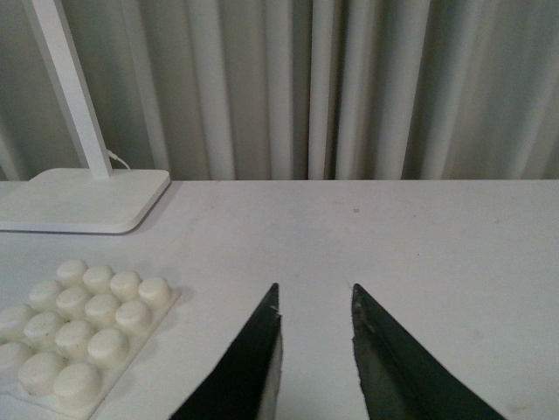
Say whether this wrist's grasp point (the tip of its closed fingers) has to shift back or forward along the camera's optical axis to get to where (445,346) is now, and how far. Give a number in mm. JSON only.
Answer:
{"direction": "forward", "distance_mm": 186}

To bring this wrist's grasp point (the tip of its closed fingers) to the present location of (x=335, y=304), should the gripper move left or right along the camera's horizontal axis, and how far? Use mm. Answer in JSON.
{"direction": "right", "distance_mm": 45}

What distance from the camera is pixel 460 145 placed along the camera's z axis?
1.843ft

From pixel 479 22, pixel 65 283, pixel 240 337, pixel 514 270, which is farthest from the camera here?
pixel 479 22

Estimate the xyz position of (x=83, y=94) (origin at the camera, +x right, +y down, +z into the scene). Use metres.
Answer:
(-0.266, -0.163, 0.467)

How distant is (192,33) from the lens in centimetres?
48.6

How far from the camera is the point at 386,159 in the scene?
556 mm

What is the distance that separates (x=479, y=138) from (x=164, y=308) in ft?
1.759

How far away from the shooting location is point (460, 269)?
0.369 meters

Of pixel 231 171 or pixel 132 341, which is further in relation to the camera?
pixel 231 171

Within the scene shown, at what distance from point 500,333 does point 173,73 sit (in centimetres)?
52.8

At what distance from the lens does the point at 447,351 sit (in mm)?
283

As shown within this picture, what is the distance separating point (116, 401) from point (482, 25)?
0.584 meters

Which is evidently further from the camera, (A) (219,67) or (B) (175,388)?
(A) (219,67)

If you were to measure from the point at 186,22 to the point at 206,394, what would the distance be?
53.6 cm

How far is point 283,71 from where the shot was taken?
493mm

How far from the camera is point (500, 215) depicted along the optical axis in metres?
0.457

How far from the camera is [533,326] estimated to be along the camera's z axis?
30.1cm

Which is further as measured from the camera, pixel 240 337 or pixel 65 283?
pixel 65 283

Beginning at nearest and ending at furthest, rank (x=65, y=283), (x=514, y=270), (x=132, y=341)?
(x=132, y=341) < (x=65, y=283) < (x=514, y=270)

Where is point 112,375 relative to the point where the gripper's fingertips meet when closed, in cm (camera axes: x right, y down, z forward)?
(-13.5, 10.0, 16.2)

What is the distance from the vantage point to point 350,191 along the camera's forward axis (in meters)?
0.528

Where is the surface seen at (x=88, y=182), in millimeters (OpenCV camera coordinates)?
(-298, -50, 539)

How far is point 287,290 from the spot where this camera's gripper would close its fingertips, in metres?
0.254

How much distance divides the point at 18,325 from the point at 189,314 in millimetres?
137

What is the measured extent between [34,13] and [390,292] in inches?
22.64

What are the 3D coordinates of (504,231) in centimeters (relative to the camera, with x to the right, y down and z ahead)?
(27.7, 2.1, 42.6)
